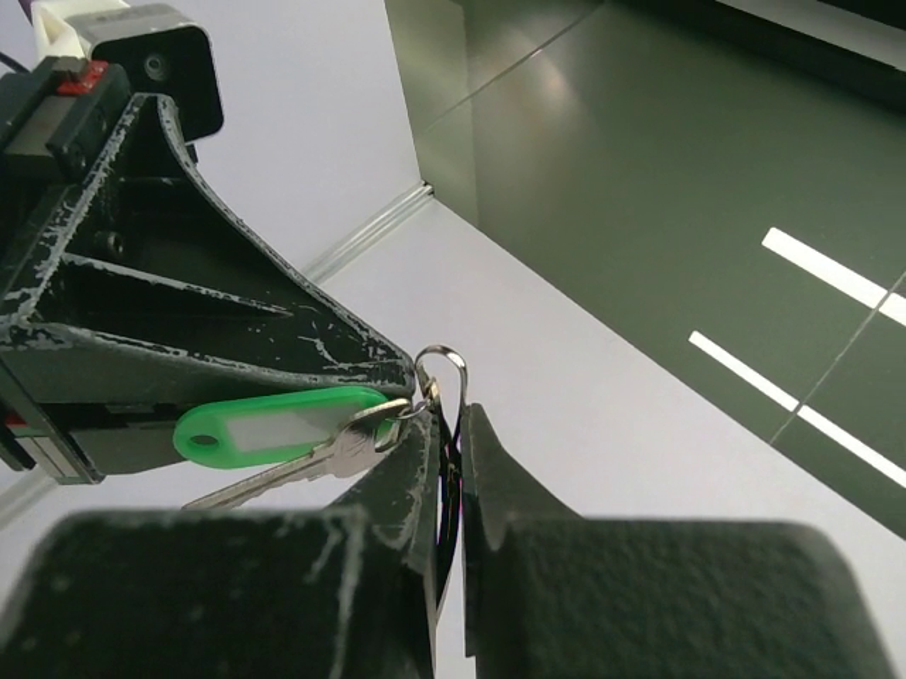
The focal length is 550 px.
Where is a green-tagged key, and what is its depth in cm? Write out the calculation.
Location: (265, 430)
Edge pixels: (174, 442), (345, 420)
Apparent span = √((345 − 174)² + (442 − 420)²) = 172 px
Physical span ≈ 4.1 cm
Depth = focal length × physical span / apparent span = 550 × 4.1 / 172 = 13.1 cm
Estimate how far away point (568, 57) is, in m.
1.43
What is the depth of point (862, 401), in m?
0.97
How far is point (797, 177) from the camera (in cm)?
115.9
